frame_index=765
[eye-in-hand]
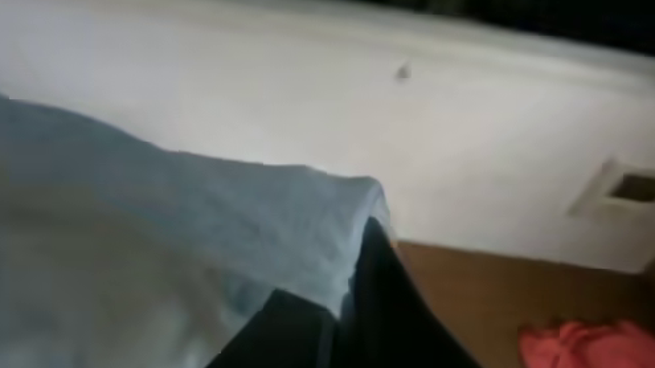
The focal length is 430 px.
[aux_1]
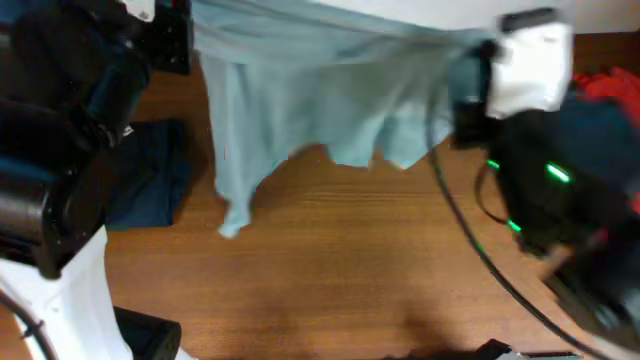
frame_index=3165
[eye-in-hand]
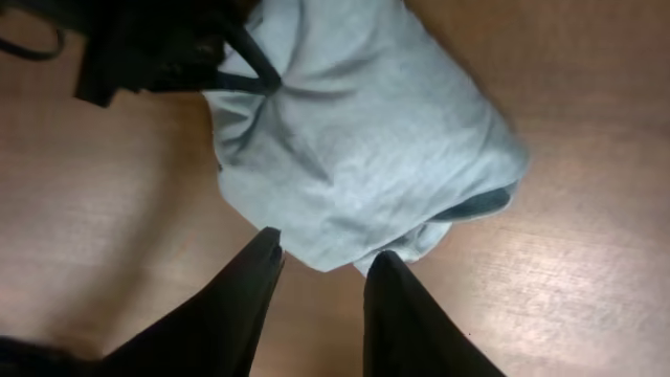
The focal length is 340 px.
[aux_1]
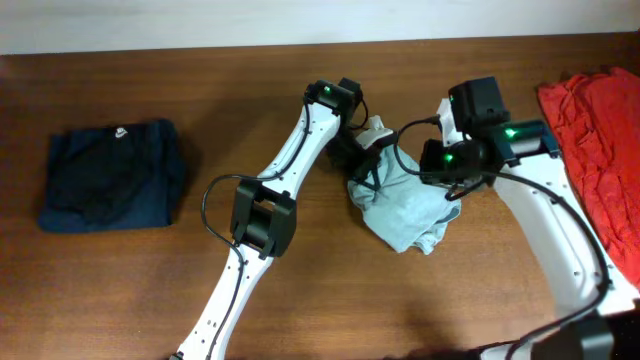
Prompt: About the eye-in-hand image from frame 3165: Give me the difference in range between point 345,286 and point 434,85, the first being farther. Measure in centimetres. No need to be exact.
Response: 8 cm.

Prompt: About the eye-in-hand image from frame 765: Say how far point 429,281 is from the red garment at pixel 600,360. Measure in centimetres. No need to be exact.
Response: 27 cm.

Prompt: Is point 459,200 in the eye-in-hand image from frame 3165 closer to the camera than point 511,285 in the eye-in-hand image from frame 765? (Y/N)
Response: Y.

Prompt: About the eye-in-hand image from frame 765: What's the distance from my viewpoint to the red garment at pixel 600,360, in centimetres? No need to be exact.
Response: 62 cm.

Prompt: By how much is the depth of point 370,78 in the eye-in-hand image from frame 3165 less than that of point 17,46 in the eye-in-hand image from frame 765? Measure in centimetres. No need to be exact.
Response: 36 cm.

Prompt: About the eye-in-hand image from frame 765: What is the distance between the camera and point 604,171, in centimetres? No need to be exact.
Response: 64 cm.

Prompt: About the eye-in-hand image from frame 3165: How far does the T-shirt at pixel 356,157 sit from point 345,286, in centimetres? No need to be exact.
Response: 13 cm.

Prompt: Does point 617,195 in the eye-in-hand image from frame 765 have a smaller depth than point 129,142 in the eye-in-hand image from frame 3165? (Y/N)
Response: N.

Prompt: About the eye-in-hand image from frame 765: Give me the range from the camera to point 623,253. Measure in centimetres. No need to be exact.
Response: 77 cm.

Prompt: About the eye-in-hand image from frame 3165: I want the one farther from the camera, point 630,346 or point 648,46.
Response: Point 630,346.

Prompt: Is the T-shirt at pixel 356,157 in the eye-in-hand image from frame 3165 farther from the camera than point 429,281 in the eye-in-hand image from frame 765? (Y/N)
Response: N.

